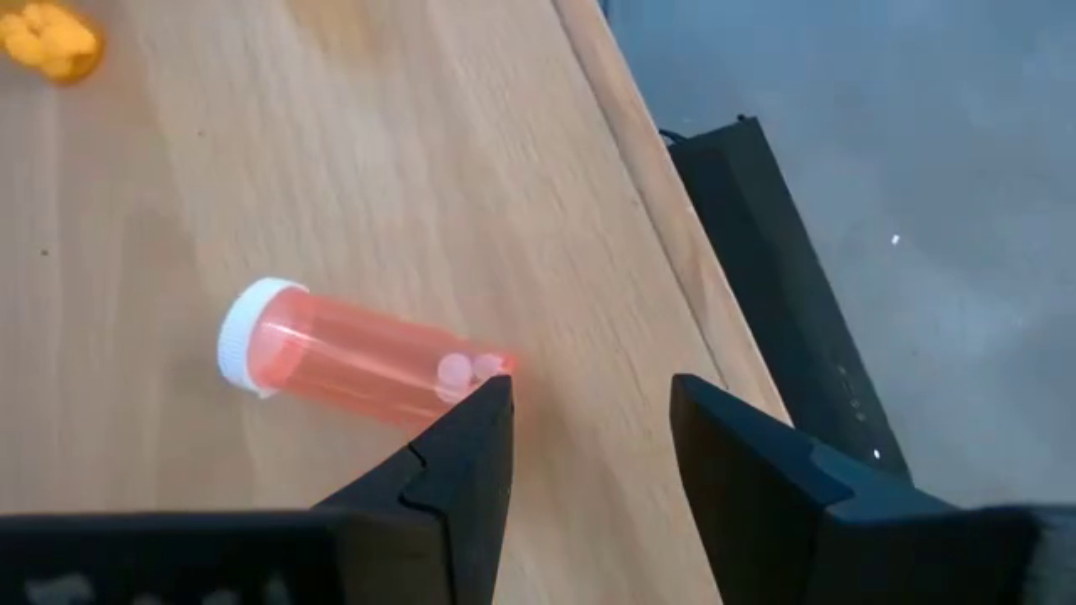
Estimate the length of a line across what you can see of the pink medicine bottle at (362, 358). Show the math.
Actual size: about 2.4 cm
Edge pixels: (347, 407), (378, 313)
Size in the image = sqrt((378 - 347)^2 + (407 - 313)^2) = 99 px
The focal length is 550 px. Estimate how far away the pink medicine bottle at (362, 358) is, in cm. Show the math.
Depth = focal length * actual size / size in the image = 550 * 2.4 / 99 = 13.3 cm
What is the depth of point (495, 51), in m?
0.143
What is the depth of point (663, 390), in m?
0.128
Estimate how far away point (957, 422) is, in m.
1.031
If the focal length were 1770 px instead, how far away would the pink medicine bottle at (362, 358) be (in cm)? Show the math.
Depth = focal length * actual size / size in the image = 1770 * 2.4 / 99 = 42.9 cm
